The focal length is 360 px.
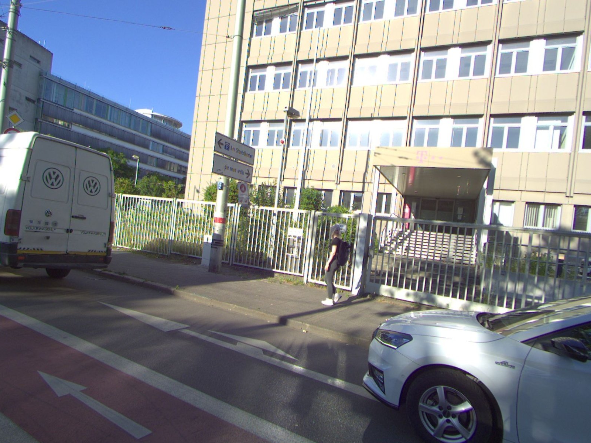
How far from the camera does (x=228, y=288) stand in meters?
8.42

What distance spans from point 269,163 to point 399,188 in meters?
11.7

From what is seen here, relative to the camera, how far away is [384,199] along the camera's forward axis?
87.5 ft

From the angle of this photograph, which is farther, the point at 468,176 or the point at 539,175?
the point at 539,175

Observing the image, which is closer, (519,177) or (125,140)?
(519,177)

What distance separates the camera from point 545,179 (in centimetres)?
2273

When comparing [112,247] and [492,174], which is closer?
[112,247]

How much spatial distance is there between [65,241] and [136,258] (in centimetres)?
567

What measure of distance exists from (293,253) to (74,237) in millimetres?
5921

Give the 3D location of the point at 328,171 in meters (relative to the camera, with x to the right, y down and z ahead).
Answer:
(2.53, -3.68, 28.18)

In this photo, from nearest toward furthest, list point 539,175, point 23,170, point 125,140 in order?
point 23,170, point 539,175, point 125,140

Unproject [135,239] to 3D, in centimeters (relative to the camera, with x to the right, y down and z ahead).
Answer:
(-604, 66, 1341)

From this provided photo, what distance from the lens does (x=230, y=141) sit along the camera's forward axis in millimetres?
10011

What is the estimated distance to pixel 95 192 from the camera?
6493mm

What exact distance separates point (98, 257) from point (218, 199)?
1027 cm

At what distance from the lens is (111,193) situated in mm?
6853

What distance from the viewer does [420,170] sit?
1692 centimetres

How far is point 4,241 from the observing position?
5365 mm

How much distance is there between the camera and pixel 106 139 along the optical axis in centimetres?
6867

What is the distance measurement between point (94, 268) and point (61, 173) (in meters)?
1.69

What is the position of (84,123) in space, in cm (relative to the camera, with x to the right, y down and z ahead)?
(-3798, -1690, 6424)

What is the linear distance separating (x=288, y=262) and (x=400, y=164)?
8239mm

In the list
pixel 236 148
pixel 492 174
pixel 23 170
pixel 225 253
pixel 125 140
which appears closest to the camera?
pixel 23 170
